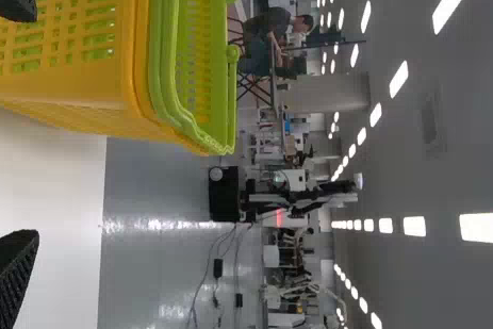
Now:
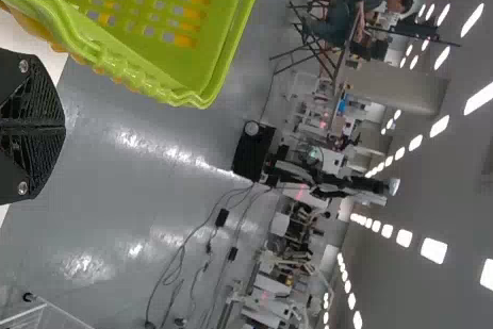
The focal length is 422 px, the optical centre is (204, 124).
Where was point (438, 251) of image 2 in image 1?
[418, 226]
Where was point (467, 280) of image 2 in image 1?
[453, 241]
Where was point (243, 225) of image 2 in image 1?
[238, 268]
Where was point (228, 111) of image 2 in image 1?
[190, 165]
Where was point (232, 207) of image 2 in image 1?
[224, 254]
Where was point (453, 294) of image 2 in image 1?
[446, 259]
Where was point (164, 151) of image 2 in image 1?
[148, 224]
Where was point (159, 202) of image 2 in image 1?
[158, 272]
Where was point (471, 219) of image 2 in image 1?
[433, 186]
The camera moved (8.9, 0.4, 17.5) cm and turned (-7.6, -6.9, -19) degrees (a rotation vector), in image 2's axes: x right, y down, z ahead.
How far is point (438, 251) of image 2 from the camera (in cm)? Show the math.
Match in image 1: (418, 226)
Lens distortion: small
Corrected for the turn = (418, 226) rotated by (7.6, 6.9, 19) degrees = (438, 248)
Shift in y = 248 - 251 = -3 px, too small to triangulate
Estimated depth ~ 566.6 cm
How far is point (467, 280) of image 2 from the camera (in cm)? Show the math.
Match in image 1: (453, 241)
Lens distortion: small
Corrected for the turn = (453, 241) rotated by (7.6, 6.9, 19) degrees = (468, 275)
Shift in y = 275 - 280 = -5 px, too small to triangulate
Estimated depth ~ 448.8 cm
